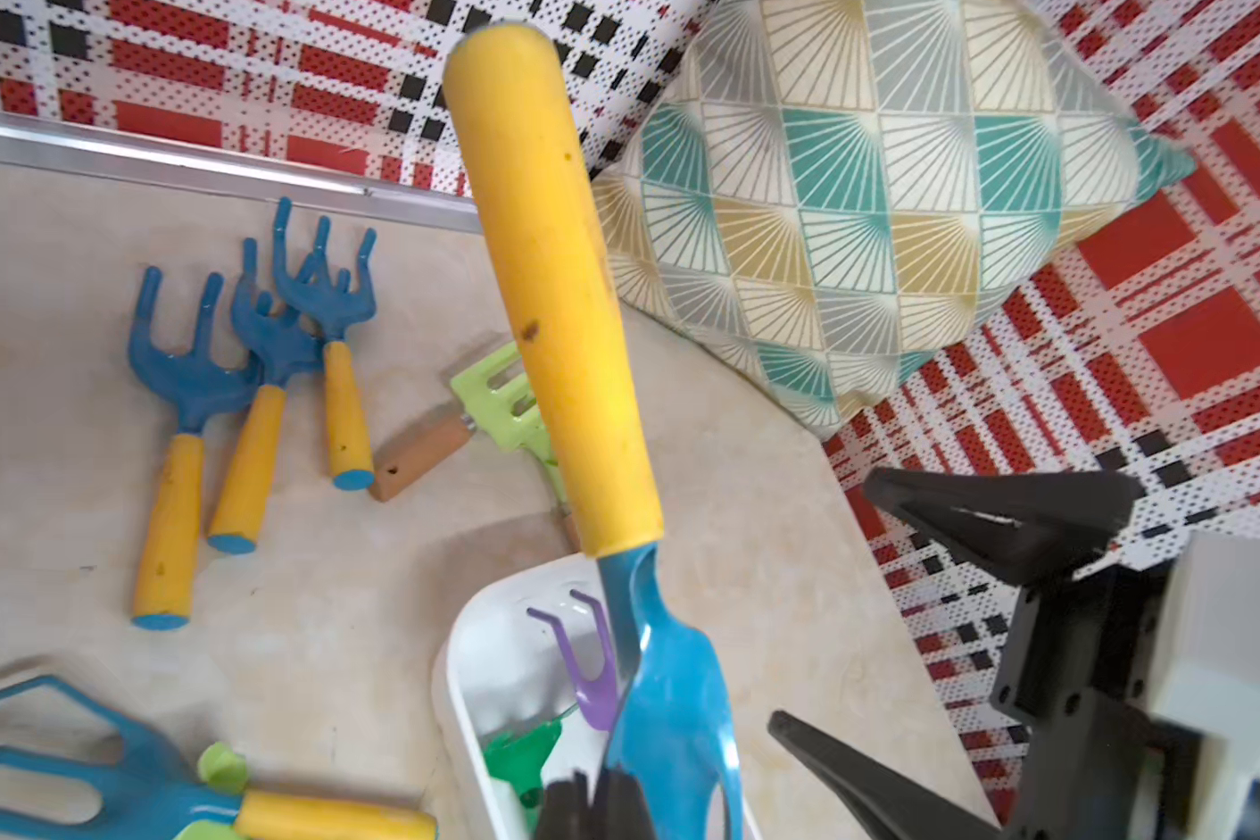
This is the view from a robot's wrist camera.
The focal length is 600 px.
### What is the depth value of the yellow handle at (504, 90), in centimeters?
11.5 cm.

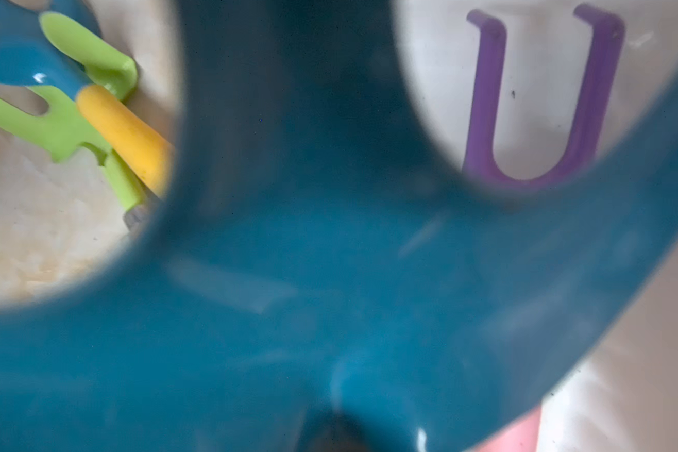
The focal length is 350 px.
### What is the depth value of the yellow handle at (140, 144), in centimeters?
16.6 cm.

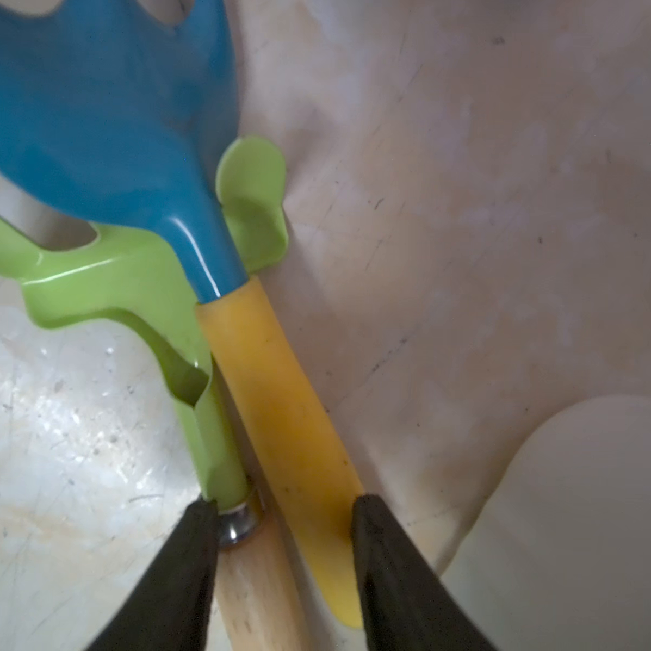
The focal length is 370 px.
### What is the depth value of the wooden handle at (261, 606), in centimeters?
10.1 cm.

